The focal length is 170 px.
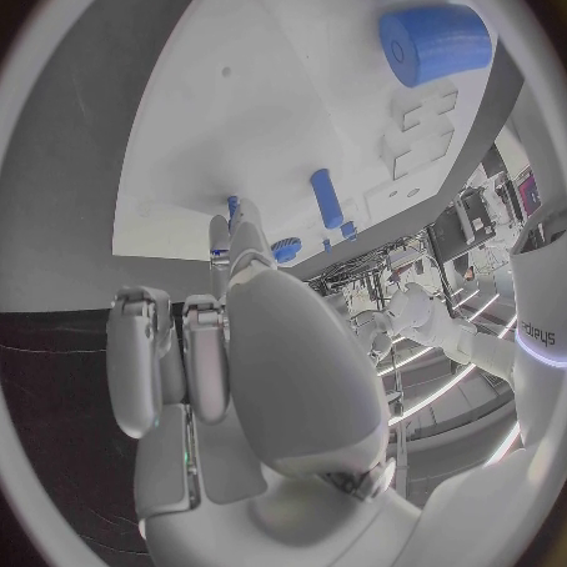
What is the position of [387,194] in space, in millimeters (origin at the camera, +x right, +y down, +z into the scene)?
(151, -102, 203)

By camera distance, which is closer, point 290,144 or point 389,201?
point 290,144

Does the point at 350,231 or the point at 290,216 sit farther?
the point at 350,231

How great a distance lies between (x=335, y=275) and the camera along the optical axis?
0.81 meters

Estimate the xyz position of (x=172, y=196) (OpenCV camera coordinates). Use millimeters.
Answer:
(-87, -54, 108)

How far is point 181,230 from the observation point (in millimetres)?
153

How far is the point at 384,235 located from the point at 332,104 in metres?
0.48

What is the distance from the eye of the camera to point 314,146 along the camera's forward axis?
11.2 cm

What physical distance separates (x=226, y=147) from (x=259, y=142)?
0.02 metres

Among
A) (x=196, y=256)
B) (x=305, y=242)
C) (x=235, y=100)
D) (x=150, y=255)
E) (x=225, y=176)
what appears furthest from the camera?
(x=305, y=242)

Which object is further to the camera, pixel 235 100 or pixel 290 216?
pixel 290 216

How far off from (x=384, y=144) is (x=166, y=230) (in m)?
0.22

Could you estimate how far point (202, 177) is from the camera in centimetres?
10.6

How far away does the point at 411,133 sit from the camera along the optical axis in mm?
93

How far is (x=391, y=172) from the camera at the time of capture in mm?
135

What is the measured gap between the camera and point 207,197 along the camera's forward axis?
0.13 m

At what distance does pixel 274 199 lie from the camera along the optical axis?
16.2 cm

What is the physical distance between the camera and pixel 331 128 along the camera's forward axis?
0.10m

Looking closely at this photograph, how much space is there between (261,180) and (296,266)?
0.38 metres

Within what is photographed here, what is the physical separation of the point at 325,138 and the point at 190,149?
9.4 centimetres

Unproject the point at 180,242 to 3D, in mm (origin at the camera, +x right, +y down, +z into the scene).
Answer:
(-120, -37, 172)

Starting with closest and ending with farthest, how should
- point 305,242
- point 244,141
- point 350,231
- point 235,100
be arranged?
point 235,100
point 244,141
point 350,231
point 305,242

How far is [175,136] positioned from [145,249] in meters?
0.13
